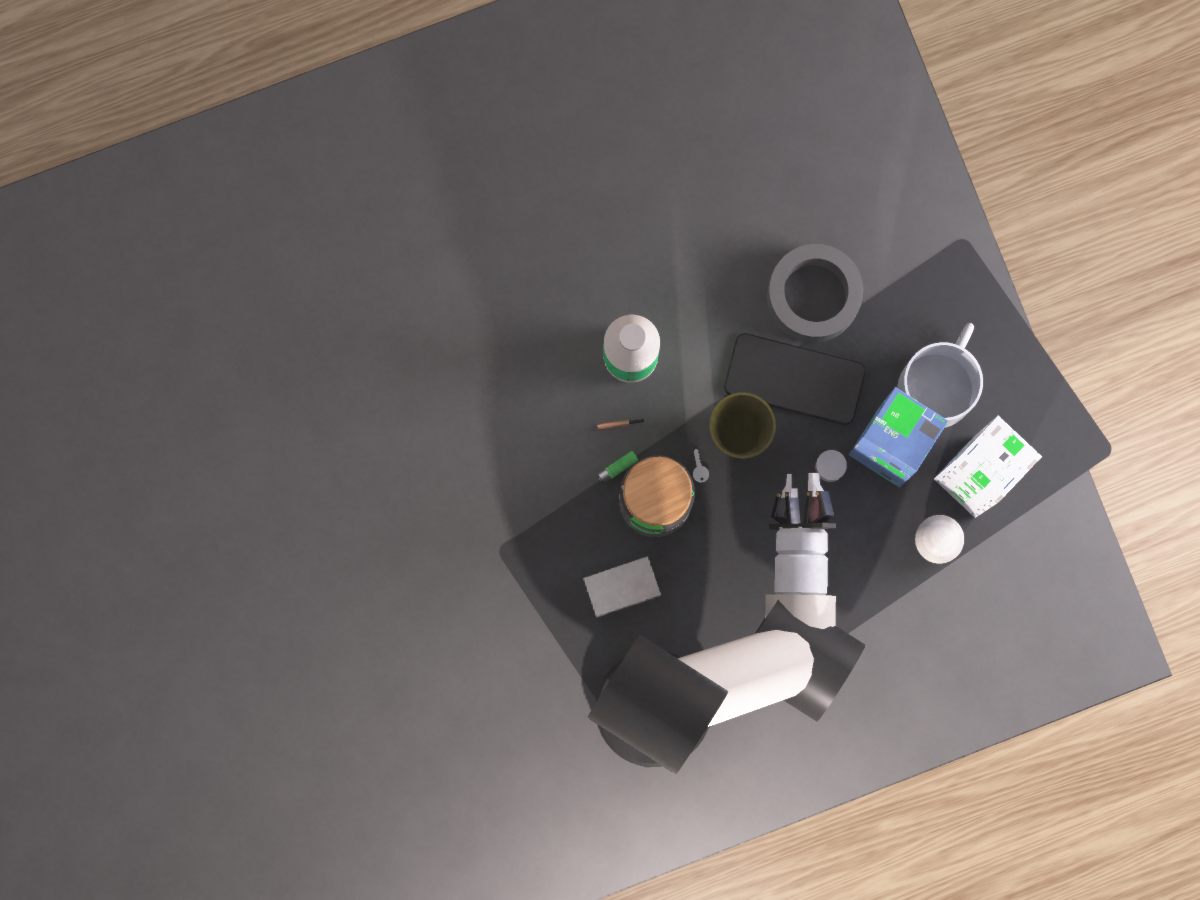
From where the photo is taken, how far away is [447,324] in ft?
11.835

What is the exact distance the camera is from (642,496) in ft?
11.312

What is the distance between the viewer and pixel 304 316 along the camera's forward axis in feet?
11.837

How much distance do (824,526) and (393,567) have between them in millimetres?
526

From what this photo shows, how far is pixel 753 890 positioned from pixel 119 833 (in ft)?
3.594

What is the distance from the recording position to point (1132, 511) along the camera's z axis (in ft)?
14.265

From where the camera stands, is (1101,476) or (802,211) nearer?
(802,211)

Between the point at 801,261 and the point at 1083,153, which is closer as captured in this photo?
the point at 801,261

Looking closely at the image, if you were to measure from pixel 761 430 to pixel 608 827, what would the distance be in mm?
501

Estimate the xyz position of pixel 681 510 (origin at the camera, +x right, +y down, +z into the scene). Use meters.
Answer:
(0.093, 0.069, 3.446)

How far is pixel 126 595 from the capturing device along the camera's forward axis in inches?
140.62

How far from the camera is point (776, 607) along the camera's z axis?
341.4 cm

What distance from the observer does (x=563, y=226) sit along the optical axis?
11.877 ft

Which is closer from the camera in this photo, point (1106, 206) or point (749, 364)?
point (749, 364)

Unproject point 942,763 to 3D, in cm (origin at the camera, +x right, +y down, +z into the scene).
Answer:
(40.3, 36.9, 355.3)

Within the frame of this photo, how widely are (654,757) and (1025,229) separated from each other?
57.85 inches

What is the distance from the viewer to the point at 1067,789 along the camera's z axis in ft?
14.125
